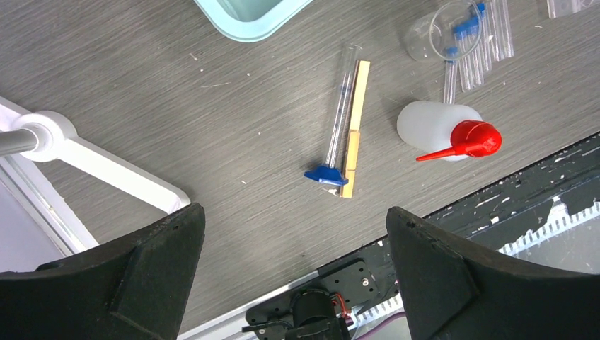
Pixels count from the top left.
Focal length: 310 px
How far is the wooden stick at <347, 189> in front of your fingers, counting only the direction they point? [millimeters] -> Still 161 mm.
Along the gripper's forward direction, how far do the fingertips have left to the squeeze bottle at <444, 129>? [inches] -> The squeeze bottle at <444, 129>: 5.7 in.
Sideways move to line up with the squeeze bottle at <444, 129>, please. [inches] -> About 5.8 in right.
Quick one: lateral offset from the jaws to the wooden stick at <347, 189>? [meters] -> Close to 0.065 m right.
